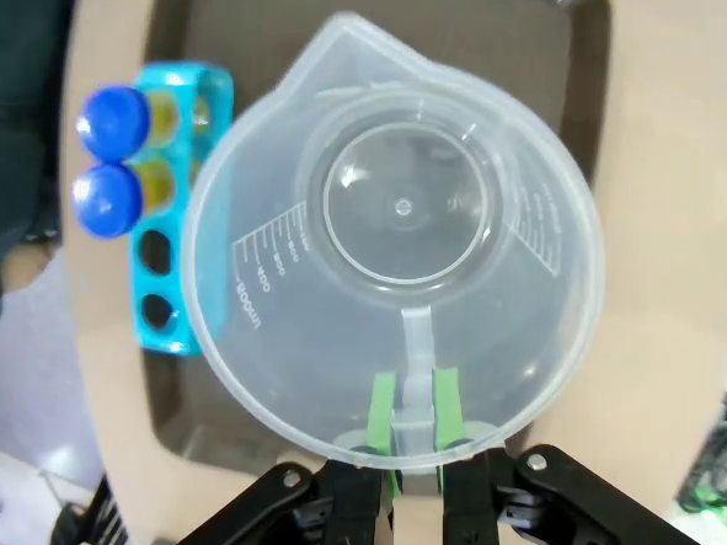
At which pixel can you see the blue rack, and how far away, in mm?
(167, 303), 260 mm

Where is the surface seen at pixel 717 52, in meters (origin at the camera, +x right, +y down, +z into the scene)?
(0.267, -0.170, 0.231)

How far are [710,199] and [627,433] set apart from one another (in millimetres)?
211

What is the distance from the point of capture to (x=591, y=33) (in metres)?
0.227

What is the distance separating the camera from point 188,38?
0.836 ft

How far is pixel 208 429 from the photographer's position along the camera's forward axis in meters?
0.342

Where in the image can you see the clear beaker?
[400,224]

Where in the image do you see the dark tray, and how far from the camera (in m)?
(523, 64), 0.249 m

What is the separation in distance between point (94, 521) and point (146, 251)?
1.420 m

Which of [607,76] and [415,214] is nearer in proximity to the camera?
[415,214]

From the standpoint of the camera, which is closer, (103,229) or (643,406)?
(103,229)

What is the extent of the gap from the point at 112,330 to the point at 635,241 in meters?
0.411

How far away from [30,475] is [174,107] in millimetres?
2431

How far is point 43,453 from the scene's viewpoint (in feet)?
5.219

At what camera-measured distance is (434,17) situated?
0.802 ft

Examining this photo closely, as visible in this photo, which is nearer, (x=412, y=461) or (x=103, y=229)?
(x=412, y=461)

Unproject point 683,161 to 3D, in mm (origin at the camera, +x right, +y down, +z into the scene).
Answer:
(232, -82, 260)

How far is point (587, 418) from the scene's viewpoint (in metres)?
0.324

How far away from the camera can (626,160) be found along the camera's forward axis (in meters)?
0.265

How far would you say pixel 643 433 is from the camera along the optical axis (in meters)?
0.328
